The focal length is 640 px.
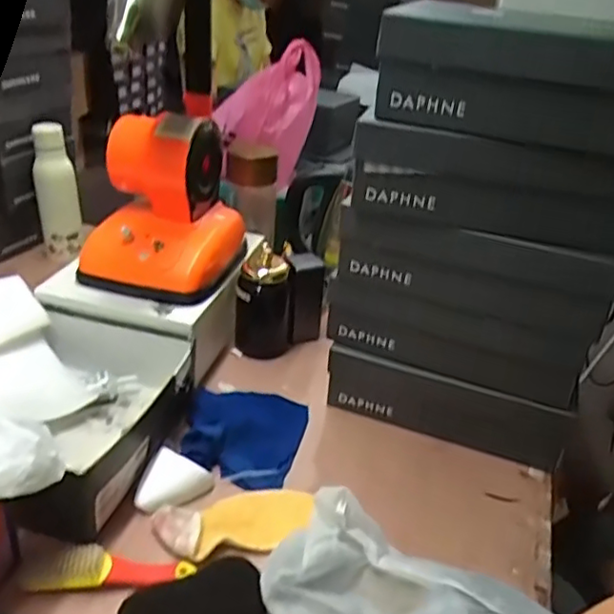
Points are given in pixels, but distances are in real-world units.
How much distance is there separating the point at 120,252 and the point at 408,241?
1.239 ft

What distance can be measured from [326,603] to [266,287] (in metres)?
0.440

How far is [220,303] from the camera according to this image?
88.3cm

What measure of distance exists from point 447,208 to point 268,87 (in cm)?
50.3

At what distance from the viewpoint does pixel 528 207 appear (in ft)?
2.039

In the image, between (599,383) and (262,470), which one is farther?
(599,383)

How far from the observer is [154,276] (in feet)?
2.697

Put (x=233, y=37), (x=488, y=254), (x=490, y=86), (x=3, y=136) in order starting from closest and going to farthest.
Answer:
(x=490, y=86) < (x=488, y=254) < (x=3, y=136) < (x=233, y=37)

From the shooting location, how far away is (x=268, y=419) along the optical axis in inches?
30.16

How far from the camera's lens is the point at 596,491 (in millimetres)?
1124

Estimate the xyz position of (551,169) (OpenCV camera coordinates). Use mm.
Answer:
(221, -124, 579)

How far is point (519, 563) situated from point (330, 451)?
0.234 meters

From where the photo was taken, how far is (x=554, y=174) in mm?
581

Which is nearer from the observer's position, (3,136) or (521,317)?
(521,317)

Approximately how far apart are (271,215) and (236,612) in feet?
2.107

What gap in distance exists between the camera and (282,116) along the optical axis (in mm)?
1097

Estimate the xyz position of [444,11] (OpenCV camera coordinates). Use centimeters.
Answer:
(13.1, -28.1, 61.1)

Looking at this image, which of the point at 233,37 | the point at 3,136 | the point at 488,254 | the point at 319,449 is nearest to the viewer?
the point at 488,254

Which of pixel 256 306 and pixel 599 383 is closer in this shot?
pixel 256 306

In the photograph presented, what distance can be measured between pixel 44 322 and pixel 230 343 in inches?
9.79

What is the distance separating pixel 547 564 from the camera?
659 millimetres

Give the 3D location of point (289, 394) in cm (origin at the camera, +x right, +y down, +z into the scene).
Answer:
(-2.4, 12.1, 88.8)

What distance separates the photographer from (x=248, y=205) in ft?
3.429
